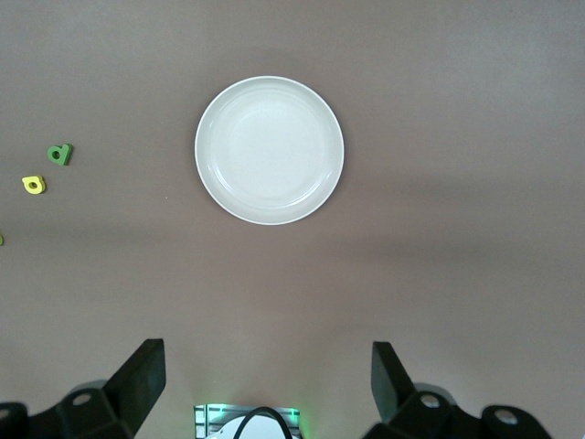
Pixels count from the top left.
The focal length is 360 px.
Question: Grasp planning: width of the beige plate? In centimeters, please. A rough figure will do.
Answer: Roughly 20 cm.

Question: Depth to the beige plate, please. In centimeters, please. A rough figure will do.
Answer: Roughly 49 cm.

